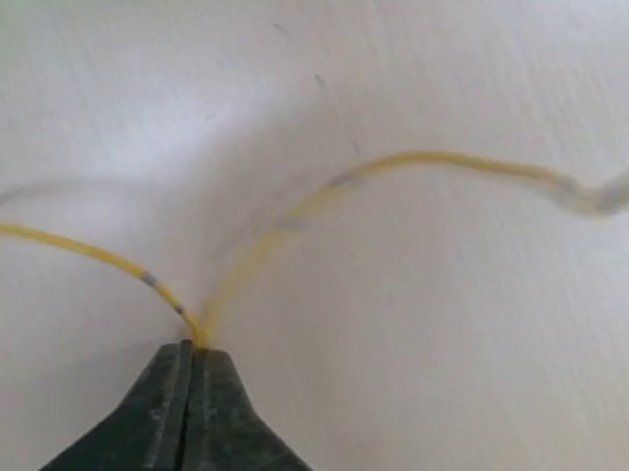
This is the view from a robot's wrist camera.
- Estimate the distance between the camera and the spot at (75,330). (in inches) Just the number.
= 6
- Estimate the distance between the camera and the spot at (502,27). (in inches) Just the number.
= 6
- Estimate the distance between the camera and the spot at (326,356). (in inches) Just the number.
= 6
- Estimate the distance between the camera and the spot at (65,215). (in inches) Just the number.
= 6
- Estimate the distance between the camera and the spot at (288,53). (in inches) Just the number.
= 6
